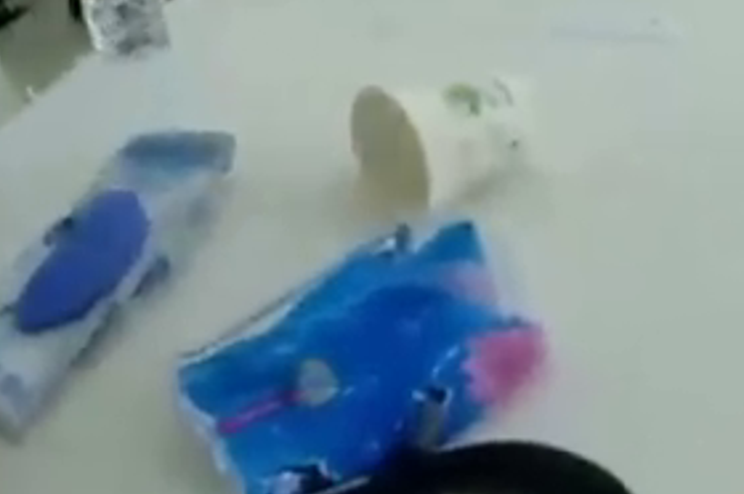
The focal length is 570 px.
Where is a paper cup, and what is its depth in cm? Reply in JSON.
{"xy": [426, 142], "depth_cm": 23.9}
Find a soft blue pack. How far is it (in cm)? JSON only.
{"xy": [131, 235], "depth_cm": 30.6}
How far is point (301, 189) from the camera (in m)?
0.326
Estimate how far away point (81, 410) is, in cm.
23.9
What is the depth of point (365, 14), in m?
0.528
